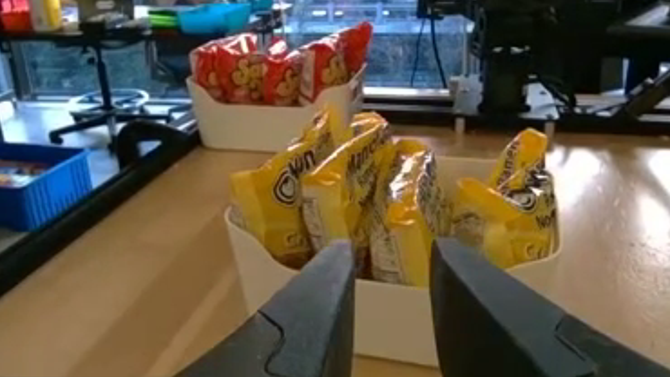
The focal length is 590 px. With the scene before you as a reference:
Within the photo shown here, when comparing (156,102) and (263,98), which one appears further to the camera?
(156,102)

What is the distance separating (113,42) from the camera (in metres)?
2.12

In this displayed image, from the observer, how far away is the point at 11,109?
11.838ft

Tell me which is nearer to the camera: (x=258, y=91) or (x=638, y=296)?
(x=638, y=296)

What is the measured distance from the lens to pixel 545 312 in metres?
0.08

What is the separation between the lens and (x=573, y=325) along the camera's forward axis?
7.2 centimetres

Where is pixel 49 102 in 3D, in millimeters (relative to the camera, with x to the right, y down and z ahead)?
(-1818, -551, 3698)

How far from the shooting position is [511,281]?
87mm

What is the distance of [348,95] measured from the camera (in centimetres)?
65.0

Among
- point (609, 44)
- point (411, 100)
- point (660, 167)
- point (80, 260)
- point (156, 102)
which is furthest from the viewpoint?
point (156, 102)

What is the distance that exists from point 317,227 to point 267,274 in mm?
42

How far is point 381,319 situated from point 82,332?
20.0 centimetres

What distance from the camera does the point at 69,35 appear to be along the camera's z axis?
6.889 feet

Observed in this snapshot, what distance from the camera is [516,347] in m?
0.07

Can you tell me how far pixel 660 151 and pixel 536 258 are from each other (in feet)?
1.42

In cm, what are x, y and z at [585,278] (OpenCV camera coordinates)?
(18.2, 6.5, 42.8)

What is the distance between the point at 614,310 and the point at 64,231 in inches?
17.15

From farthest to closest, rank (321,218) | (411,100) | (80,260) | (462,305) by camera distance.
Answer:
(411,100) → (80,260) → (321,218) → (462,305)

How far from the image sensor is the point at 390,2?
3245 millimetres

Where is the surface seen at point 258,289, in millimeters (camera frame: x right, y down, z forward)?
(-47, 60, 358)

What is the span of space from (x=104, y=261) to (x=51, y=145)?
2.41 meters

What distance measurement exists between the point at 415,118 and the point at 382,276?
44.9 centimetres

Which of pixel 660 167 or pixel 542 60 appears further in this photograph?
pixel 542 60
